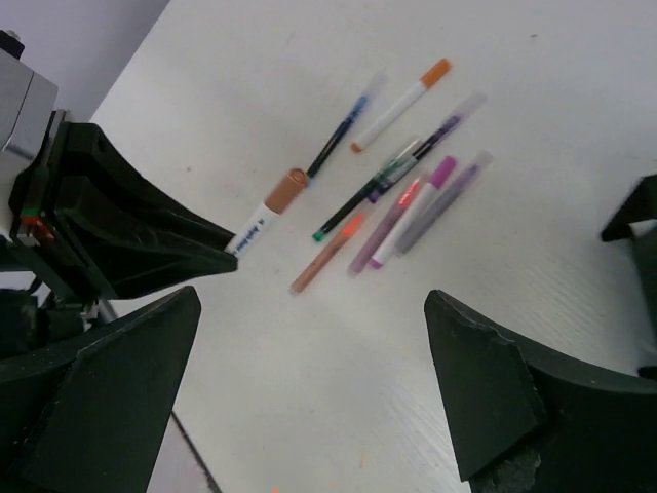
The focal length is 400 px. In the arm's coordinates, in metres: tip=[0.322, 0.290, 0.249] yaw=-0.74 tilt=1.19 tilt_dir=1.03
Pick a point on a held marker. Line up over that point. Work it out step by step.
Held marker: pixel (265, 209)
Going straight down, the gripper lands at: (437, 332)
Gap right in the image ≈ -0.055 m
Gap up in the image ≈ 0.059 m
Image right, in the arm's axes = (cos(yaw), sin(yaw)) = (cos(-0.74), sin(-0.74)) = (0.738, -0.674)
Image up, in the arm's axes = (-sin(yaw), cos(yaw)) = (0.674, 0.738)
Move = gap right · image right + gap up · image up = -0.055 · (0.738, -0.674) + 0.059 · (0.674, 0.738) = (-0.001, 0.081) m
Target = tip + move = (0.322, 0.290) + (-0.001, 0.081) = (0.321, 0.371) m
Length of the move = √((-0.001)² + 0.081²) = 0.081 m
Already lined up (within 0.02 m)? 0.081 ≥ 0.02, so no
